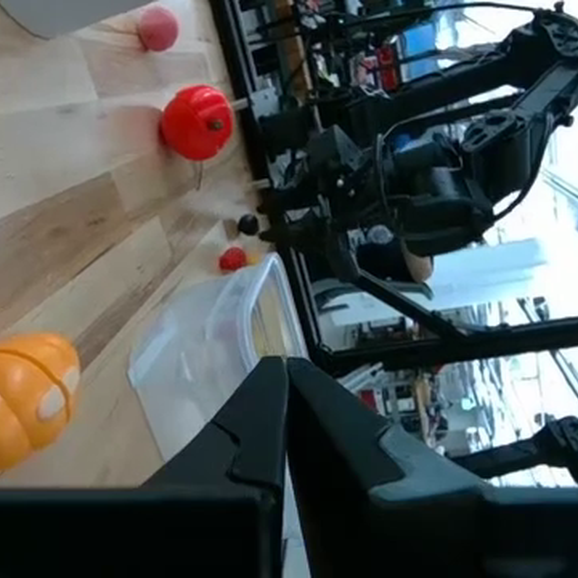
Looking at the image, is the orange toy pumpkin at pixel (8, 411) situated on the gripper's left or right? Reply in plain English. In the photo, the orange toy pumpkin at pixel (8, 411) is found to the left of the gripper.
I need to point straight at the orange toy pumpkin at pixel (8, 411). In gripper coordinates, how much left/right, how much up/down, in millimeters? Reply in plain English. The alignment correction needed for the orange toy pumpkin at pixel (8, 411) in the gripper's frame is 96 mm left and 49 mm down.
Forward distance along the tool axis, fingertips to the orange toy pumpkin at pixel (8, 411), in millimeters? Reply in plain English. Along where the gripper points, the separation between its tips and the orange toy pumpkin at pixel (8, 411) is 65 mm.
